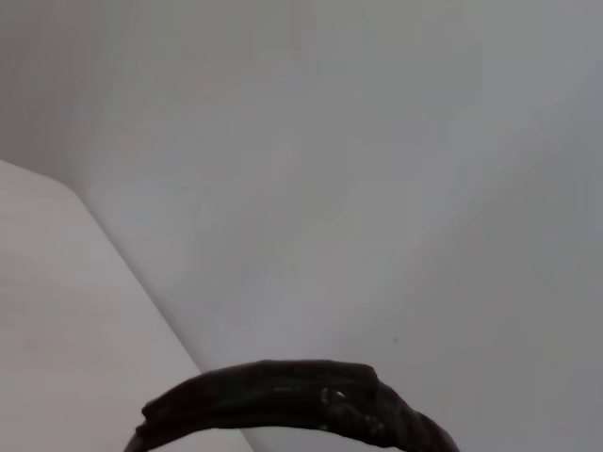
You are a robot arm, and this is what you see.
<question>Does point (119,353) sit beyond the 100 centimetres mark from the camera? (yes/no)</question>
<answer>No.</answer>
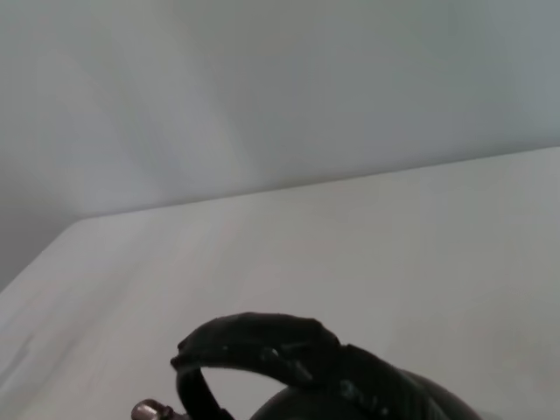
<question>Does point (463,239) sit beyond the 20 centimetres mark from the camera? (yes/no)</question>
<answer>Yes.</answer>
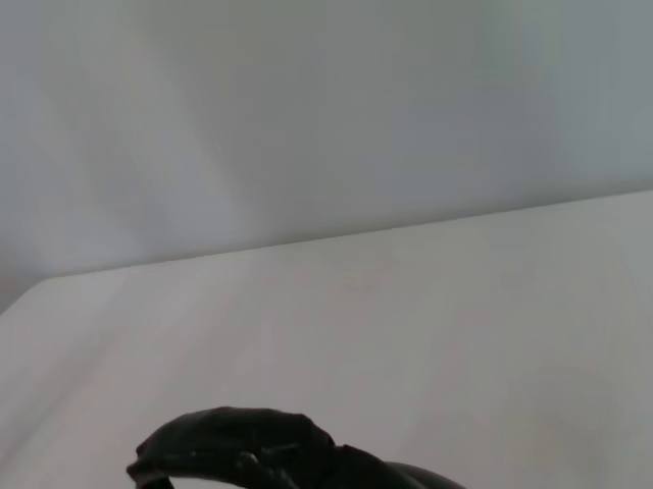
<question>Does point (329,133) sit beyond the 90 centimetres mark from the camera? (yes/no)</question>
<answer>No.</answer>
